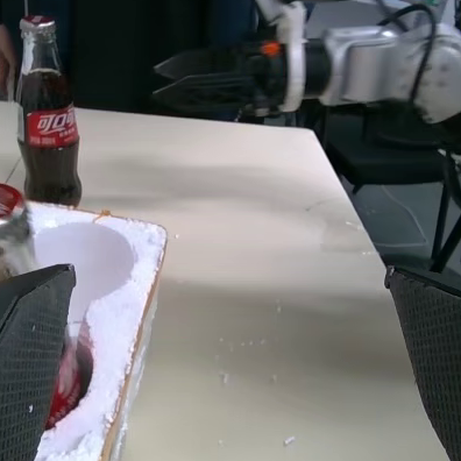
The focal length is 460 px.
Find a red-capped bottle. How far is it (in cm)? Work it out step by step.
Position in the image: (48, 132)
Endpoints: (19, 112), (74, 110)
Span in the image = √((74 - 19)² + (112 - 110)²) = 55 px
Actual span ≈ 4.8 cm
Depth = focal length · actual span / span in the image = 460 · 4.8 / 55 = 40.1 cm
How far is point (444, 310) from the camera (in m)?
0.08
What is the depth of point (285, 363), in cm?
33.9
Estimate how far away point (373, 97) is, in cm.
37.3
